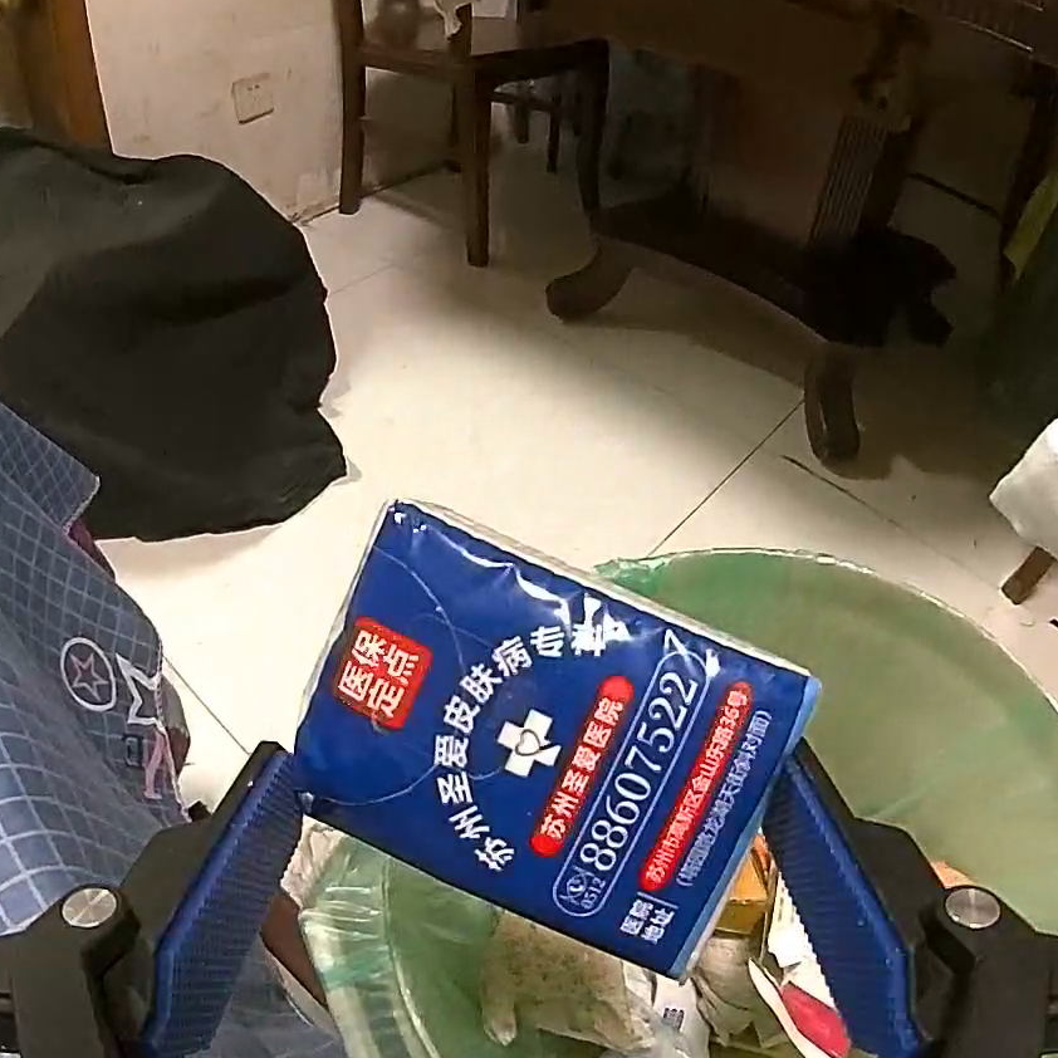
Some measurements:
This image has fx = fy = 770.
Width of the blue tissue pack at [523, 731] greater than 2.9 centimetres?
Yes

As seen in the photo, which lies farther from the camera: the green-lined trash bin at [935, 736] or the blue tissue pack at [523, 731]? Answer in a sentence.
Between the green-lined trash bin at [935, 736] and the blue tissue pack at [523, 731], the greater distance from the camera belongs to the green-lined trash bin.

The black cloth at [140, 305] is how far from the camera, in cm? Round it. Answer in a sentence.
The depth of the black cloth at [140, 305] is 93 centimetres.

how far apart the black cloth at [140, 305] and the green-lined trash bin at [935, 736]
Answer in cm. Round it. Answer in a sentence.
Measured point to point, the black cloth at [140, 305] and the green-lined trash bin at [935, 736] are 105 centimetres apart.

